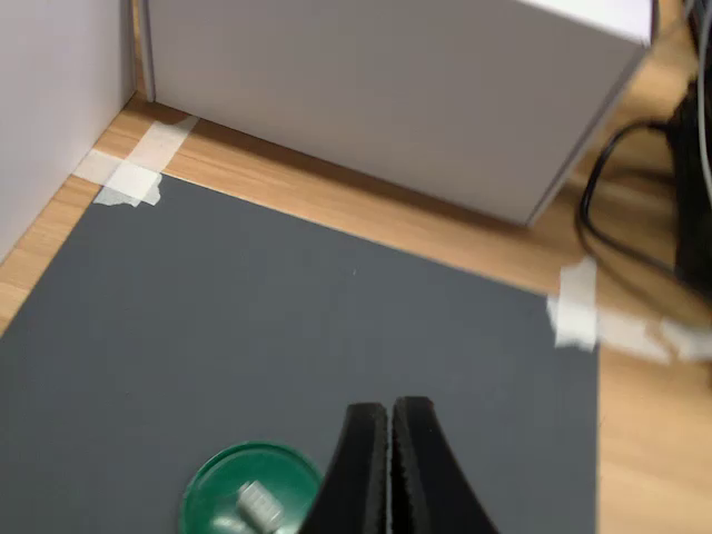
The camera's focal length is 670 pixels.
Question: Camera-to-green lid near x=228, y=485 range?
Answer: The camera is 39.6cm from the green lid near x=228, y=485.

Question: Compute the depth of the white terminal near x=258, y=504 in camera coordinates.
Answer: 38.7cm or so.

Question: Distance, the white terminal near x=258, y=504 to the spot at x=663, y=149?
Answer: Estimated: 49.0cm.

